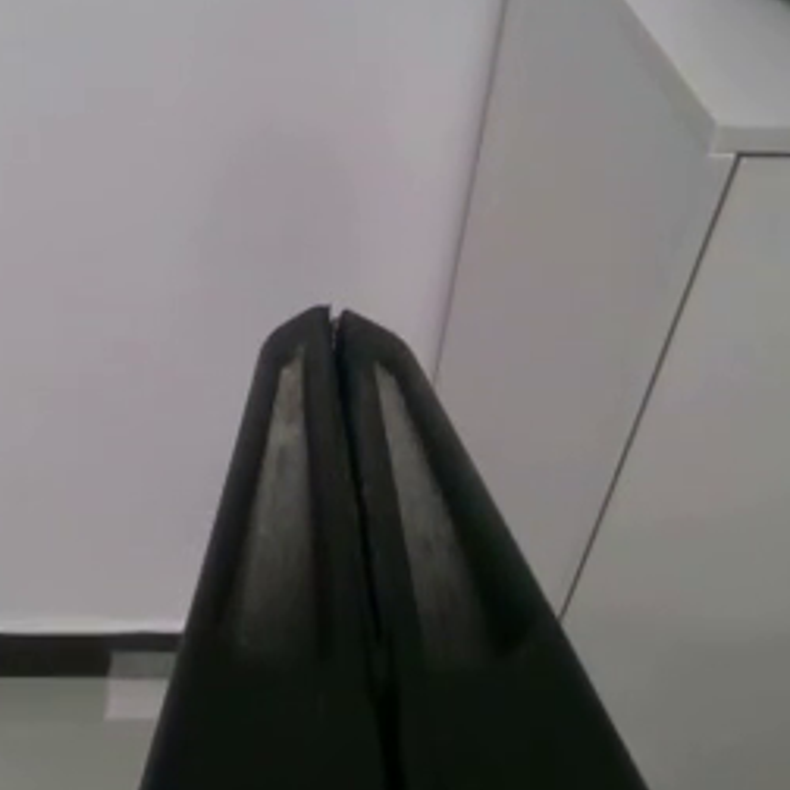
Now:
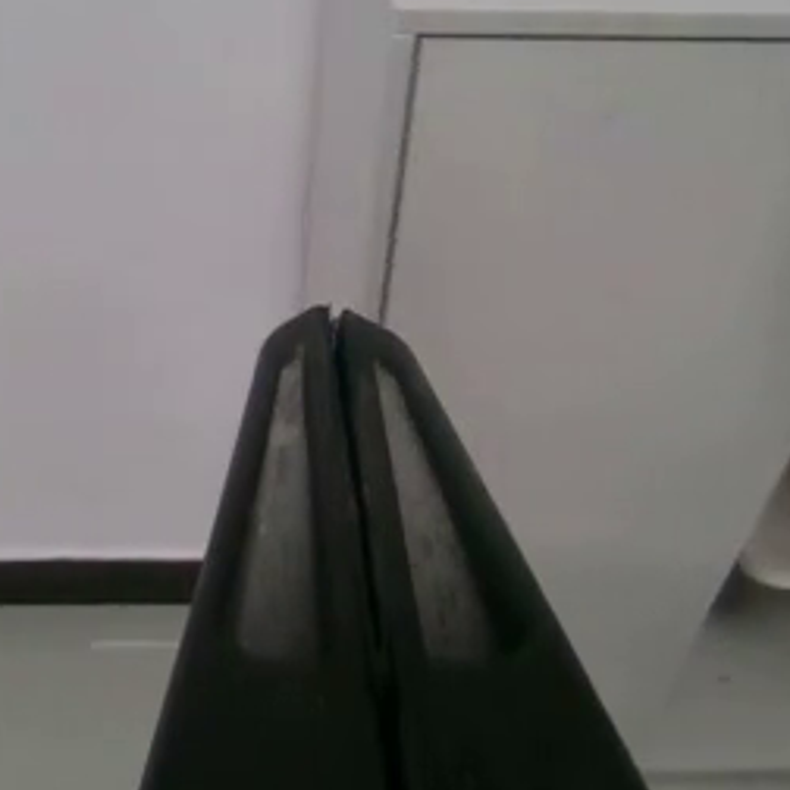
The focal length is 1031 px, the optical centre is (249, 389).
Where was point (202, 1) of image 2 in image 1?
[356, 60]
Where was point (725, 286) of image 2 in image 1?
out of view
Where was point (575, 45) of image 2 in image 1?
out of view
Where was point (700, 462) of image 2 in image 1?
out of view
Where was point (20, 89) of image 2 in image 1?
[146, 153]
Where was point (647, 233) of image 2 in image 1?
out of view
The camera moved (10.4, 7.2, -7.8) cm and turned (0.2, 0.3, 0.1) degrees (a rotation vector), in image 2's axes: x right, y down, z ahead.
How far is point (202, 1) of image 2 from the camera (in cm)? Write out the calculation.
In image 1: (356, 60)
Lens distortion: small
With the camera's turn undone = (356, 60) rotated by (-0.2, -0.3, -0.1) degrees = (350, 64)
Shift in x = 350 - 202 = 148 px
Pixels from centre = 350 - 249 = 101 px
Depth = (focal length × move right - pixels from centre × move ahead) / shift = (1031 × 10.4 - 101 × (-7.8)) / 148 = (10722.4 - (-787.8)) / 148 = 11510.2 / 148 = 77.8 cm
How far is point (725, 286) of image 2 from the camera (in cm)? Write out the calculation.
In image 1: out of view, so can't triangulate
Depth ≈ 56.3 cm
